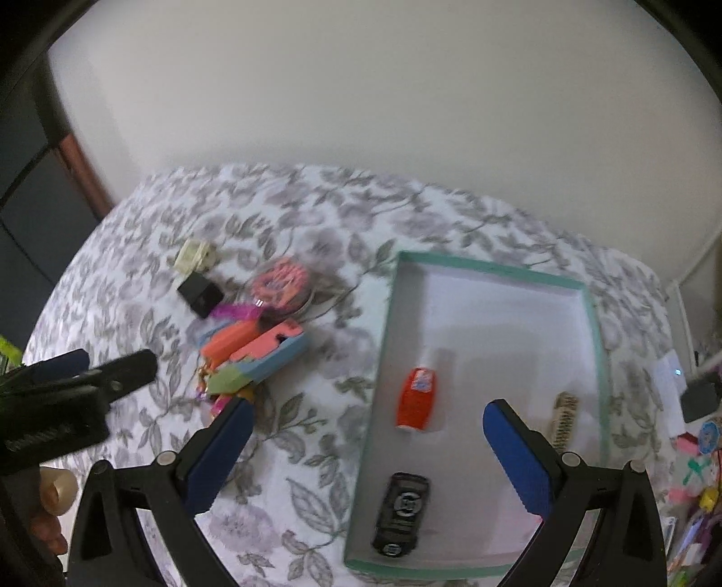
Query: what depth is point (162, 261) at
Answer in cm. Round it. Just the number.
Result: 35
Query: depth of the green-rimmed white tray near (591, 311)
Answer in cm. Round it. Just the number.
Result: 23
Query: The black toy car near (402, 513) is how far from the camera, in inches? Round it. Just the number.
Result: 6
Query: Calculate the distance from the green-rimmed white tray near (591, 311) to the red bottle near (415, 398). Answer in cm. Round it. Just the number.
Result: 22
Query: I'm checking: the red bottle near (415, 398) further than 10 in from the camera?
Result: No.
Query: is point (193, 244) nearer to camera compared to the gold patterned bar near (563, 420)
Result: No.
